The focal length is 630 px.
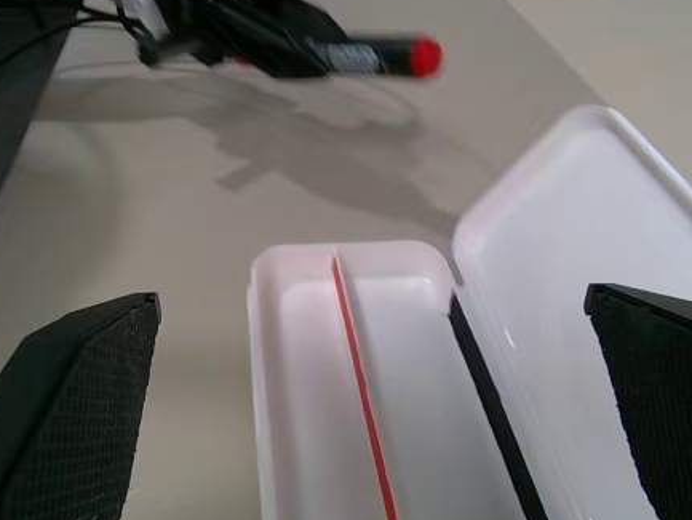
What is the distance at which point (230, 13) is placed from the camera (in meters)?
0.293

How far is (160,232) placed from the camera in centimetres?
31.3

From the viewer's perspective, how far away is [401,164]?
1.239 feet

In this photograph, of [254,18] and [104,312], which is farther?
[254,18]

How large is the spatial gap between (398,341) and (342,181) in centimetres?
12.3

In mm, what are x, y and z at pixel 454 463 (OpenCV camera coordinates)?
(38, 72, 225)

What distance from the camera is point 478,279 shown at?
0.277 meters

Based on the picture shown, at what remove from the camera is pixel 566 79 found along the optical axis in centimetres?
47.6

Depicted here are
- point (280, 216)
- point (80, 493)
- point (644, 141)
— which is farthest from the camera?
point (280, 216)

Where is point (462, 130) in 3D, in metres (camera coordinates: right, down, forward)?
(0.075, -0.084, 0.410)

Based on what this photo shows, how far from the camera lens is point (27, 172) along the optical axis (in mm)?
345

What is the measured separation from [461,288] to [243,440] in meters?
0.122

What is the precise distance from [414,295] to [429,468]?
0.088 metres

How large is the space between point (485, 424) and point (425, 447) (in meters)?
0.025

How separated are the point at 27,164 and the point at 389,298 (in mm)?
222

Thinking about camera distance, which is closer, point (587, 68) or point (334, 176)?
point (334, 176)

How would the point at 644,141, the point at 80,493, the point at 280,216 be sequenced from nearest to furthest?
1. the point at 80,493
2. the point at 644,141
3. the point at 280,216

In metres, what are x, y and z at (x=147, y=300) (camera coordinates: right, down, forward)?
(-0.031, 0.006, 0.098)

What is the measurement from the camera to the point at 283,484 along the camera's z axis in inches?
8.36

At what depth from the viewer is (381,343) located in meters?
0.266

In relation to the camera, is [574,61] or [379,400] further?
[574,61]

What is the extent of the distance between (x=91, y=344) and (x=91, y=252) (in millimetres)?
243

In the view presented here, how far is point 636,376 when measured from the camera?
89 mm
